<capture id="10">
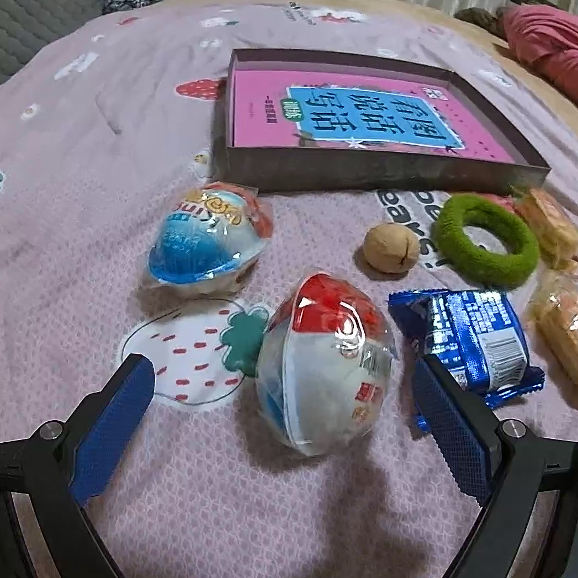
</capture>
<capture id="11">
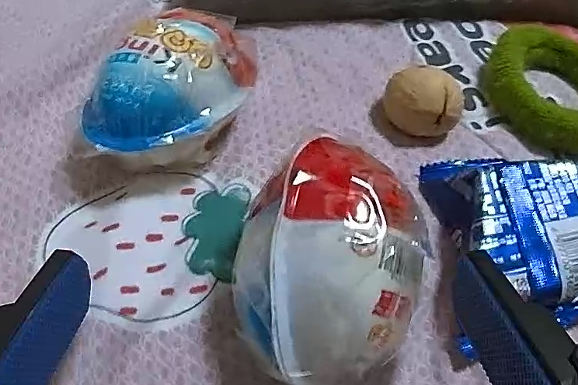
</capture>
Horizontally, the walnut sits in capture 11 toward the right.
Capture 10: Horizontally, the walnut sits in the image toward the right.
